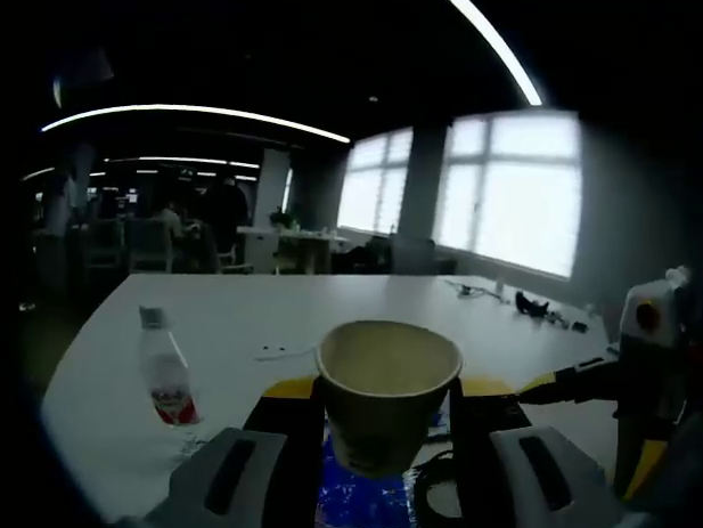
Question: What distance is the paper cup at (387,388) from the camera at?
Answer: Approx. 126mm.

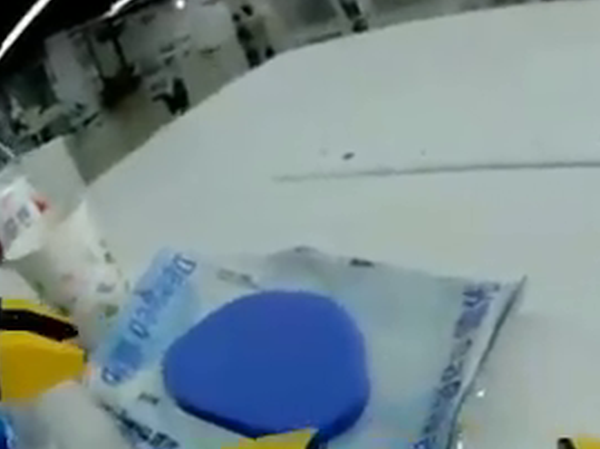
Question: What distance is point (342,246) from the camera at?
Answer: Approx. 268mm.

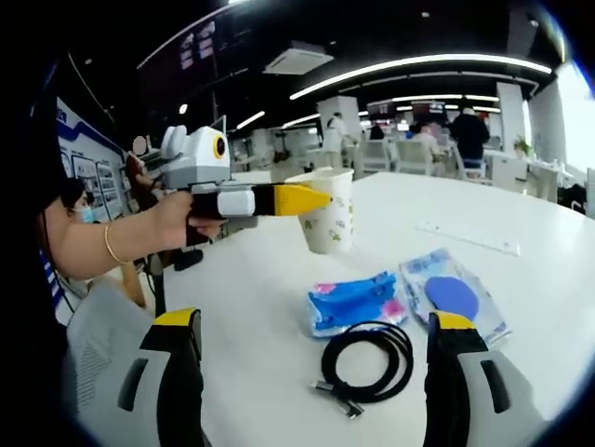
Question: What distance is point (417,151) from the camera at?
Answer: Approx. 2130mm.

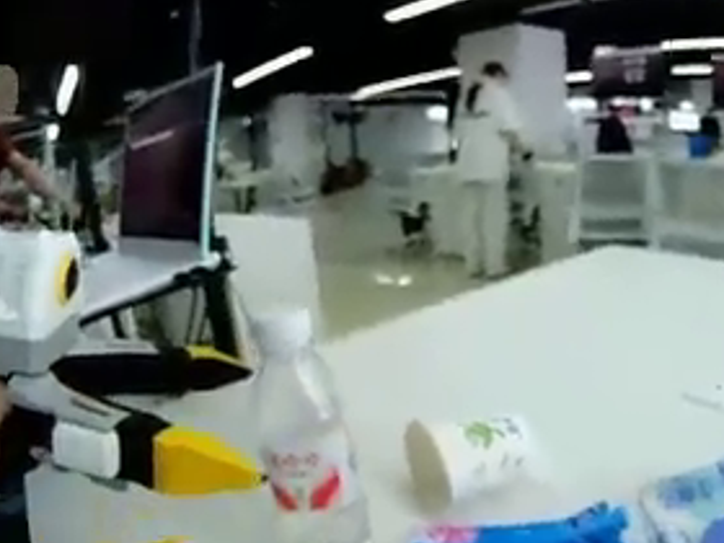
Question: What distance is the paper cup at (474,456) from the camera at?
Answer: Approx. 352mm.

